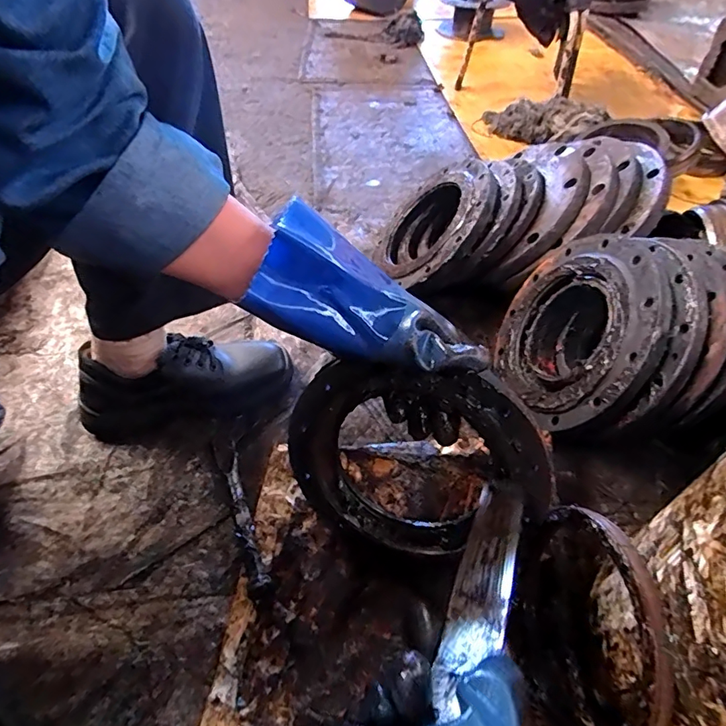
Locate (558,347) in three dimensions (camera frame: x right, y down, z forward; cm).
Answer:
(25.1, -2.0, 61.9)

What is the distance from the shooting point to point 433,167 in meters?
1.042

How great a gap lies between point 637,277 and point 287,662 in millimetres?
505

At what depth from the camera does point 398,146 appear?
1.135 metres

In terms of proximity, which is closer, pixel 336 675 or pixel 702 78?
pixel 336 675

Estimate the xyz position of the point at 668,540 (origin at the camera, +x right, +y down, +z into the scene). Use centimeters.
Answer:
(21.9, 12.7, 34.5)

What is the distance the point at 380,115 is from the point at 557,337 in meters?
0.886

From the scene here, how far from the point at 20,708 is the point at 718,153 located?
1.350 m

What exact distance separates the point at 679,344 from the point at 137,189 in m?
0.481

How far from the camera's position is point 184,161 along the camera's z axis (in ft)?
1.051

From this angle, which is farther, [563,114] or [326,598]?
[563,114]

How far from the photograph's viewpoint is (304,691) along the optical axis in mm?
418

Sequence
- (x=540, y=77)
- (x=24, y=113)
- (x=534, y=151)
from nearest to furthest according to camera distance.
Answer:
1. (x=24, y=113)
2. (x=534, y=151)
3. (x=540, y=77)

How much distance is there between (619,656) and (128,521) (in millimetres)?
493

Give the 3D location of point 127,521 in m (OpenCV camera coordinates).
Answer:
(-0.262, 0.177, 0.536)

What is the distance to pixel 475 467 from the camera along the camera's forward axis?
53.3cm

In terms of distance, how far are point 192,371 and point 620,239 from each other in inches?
20.30

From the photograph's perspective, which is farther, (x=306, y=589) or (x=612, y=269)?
(x=612, y=269)

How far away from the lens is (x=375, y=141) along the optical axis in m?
1.144

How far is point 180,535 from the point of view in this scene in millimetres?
529

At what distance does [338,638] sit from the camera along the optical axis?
44.4 centimetres

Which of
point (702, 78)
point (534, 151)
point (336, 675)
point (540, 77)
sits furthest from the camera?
point (540, 77)

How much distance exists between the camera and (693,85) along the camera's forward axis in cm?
122.7
